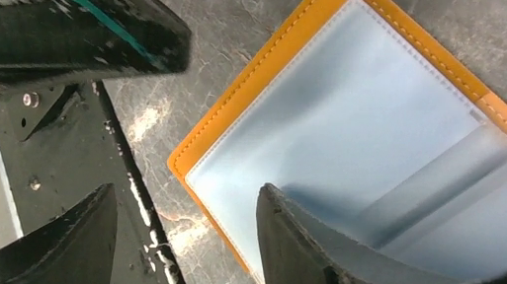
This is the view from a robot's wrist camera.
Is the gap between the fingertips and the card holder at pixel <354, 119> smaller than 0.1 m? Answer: yep
